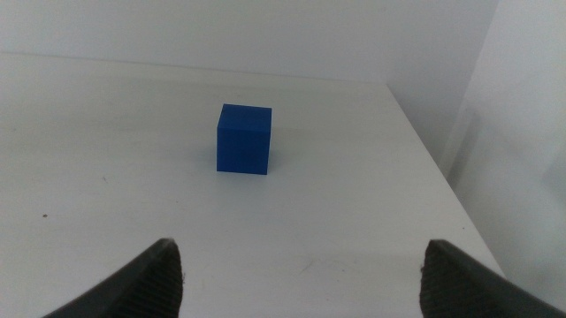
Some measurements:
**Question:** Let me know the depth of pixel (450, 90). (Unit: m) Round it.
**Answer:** 0.67 m.

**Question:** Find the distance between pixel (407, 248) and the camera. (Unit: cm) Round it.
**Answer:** 35 cm.

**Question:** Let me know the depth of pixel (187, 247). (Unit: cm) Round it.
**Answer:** 32 cm.

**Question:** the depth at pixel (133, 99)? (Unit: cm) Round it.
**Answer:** 50 cm.

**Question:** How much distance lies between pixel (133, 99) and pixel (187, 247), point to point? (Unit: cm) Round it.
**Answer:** 26 cm.

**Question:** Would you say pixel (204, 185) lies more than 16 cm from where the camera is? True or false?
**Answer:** True.

